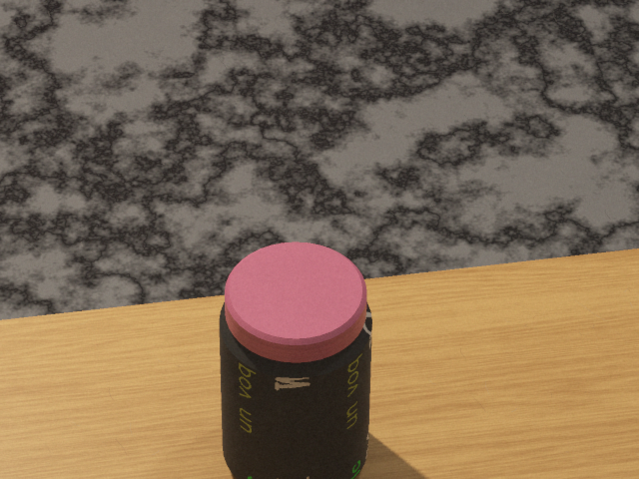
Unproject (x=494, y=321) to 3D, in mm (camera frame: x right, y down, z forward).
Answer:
(85, 40, 1311)

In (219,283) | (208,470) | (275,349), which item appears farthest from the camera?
(219,283)

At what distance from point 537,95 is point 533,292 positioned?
3.358 feet

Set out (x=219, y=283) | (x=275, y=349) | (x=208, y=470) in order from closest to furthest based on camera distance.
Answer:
(x=275, y=349), (x=208, y=470), (x=219, y=283)

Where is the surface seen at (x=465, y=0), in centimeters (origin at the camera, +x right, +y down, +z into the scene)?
(13.0, -21.3, 242.1)

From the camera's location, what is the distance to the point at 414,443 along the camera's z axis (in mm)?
1256

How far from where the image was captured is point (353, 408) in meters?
1.197

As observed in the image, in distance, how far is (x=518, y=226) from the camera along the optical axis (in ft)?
7.289

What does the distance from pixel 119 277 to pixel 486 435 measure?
0.949m

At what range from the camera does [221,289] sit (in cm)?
216.8

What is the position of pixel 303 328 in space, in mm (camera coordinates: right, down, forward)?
(-7, 38, 1157)

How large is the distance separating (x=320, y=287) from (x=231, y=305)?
0.040m

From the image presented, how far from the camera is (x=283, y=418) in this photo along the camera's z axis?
118.4cm

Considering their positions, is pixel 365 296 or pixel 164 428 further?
pixel 164 428

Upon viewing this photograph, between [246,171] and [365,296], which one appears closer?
[365,296]

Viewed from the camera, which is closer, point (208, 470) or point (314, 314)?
point (314, 314)

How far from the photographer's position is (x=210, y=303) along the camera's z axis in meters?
1.318

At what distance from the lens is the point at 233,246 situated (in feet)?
7.225

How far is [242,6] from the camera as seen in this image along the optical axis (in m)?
2.413

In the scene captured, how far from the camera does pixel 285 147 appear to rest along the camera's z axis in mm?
2286

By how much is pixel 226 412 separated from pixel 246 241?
0.998 metres

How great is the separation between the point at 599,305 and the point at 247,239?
91.2 cm

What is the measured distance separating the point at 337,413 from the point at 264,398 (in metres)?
0.035
